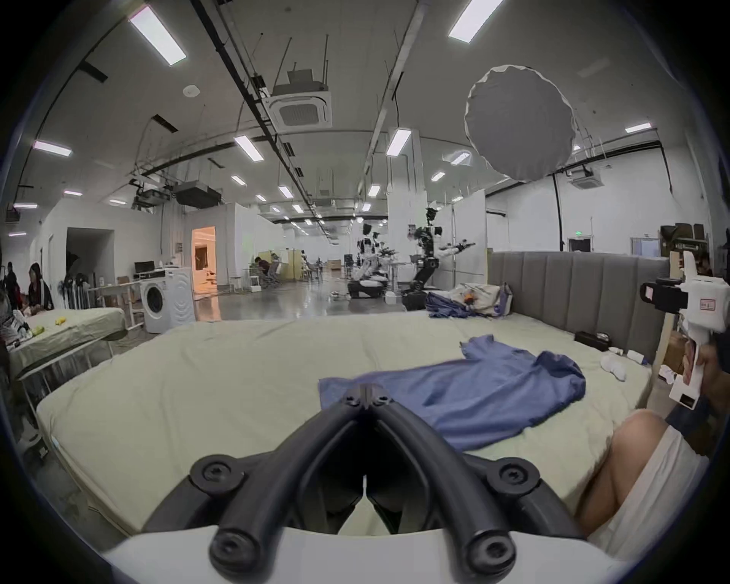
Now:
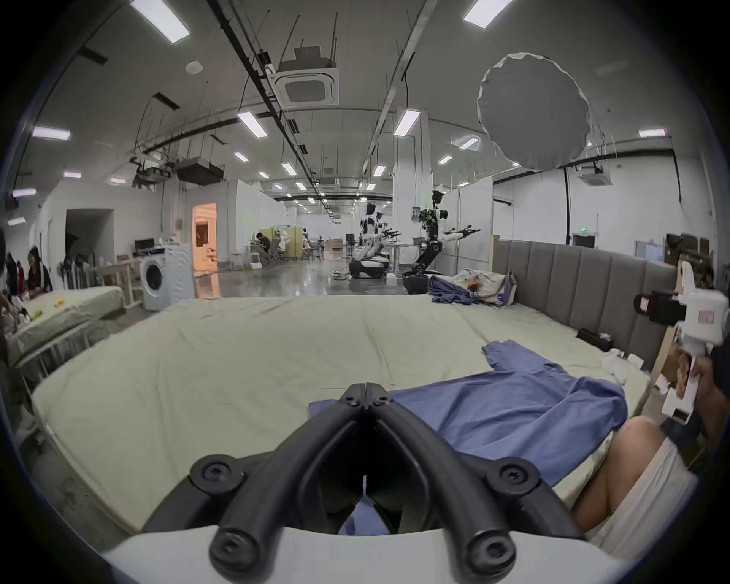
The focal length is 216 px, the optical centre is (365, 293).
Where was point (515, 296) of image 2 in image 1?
[511, 306]
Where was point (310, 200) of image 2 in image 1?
[308, 222]
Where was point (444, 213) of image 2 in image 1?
[438, 230]
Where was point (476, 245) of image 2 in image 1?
[471, 259]
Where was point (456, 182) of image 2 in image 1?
[450, 198]
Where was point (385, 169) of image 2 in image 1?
[379, 189]
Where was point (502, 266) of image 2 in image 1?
[496, 278]
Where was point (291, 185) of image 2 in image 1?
[288, 207]
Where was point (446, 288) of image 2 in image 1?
[442, 303]
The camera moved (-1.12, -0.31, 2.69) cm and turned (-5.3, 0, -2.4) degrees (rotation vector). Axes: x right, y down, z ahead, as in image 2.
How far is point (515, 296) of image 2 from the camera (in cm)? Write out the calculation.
In image 1: (511, 306)
Lens distortion: too large to triangulate
Depth ≈ 102.5 cm
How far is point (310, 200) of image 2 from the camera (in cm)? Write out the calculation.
In image 1: (308, 222)
Lens distortion: too large to triangulate
Depth ≈ 738.8 cm
